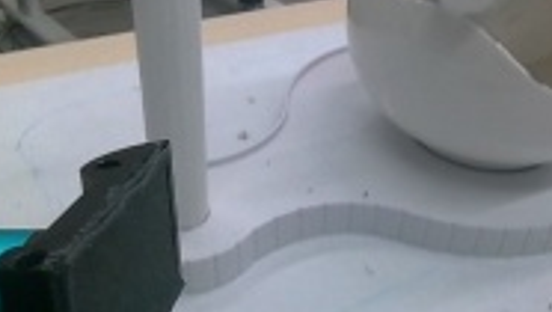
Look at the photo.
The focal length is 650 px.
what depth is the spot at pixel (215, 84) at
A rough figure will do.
Roughly 35 cm
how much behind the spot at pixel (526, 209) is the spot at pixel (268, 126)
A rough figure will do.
Roughly 5 cm
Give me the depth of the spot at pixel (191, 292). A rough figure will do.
Roughly 23 cm
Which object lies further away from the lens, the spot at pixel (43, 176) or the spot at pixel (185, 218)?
The spot at pixel (43, 176)
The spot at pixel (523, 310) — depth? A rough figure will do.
Roughly 23 cm
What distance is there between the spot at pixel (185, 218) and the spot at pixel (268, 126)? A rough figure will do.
Roughly 9 cm
